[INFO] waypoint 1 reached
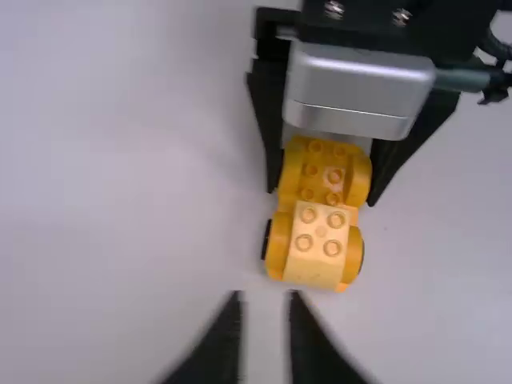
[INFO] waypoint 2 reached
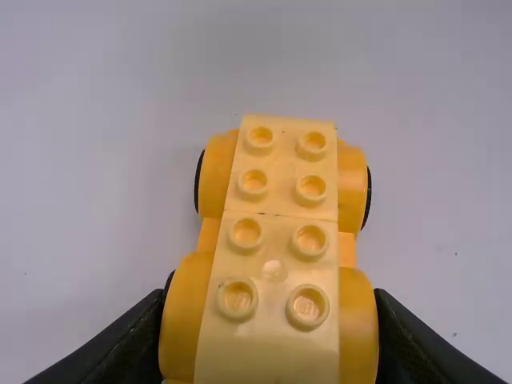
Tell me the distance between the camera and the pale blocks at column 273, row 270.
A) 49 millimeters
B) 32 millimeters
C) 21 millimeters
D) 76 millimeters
D) 76 millimeters

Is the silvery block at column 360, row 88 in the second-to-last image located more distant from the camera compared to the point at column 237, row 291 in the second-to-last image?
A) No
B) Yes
A) No

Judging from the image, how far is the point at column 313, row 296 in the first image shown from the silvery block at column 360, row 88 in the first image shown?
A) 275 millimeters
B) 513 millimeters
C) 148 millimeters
C) 148 millimeters

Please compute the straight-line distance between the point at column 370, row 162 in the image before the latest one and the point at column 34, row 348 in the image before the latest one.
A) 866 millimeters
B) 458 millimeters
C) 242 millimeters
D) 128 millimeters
C) 242 millimeters

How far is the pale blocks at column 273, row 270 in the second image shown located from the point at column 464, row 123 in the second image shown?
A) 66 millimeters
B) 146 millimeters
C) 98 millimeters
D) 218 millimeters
B) 146 millimeters

